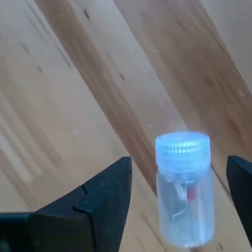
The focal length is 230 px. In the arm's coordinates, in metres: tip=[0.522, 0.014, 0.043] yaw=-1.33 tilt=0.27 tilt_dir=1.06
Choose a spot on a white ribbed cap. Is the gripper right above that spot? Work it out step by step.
White ribbed cap: at (183, 151)
Where the gripper would land: (184, 157)
Error right in the picture ≈ -0.001 m
Error up in the picture ≈ 0.003 m
Picture right, in the arm's axes = (cos(yaw), sin(yaw)) = (cos(-1.33), sin(-1.33)) = (0.238, -0.971)
Picture up, in the arm's axes = (-sin(yaw), cos(yaw)) = (0.971, 0.238)
Move = error right × picture right + error up × picture up = -0.001 × (0.238, -0.971) + 0.003 × (0.971, 0.238) = (0.003, 0.002) m
Target = tip + move = (0.522, 0.014) + (0.003, 0.002) = (0.525, 0.016) m
Distance to move = √(0.003² + 0.002²) = 0.004 m
Lined up (within 0.02 m)? 0.004 < 0.02, so yes
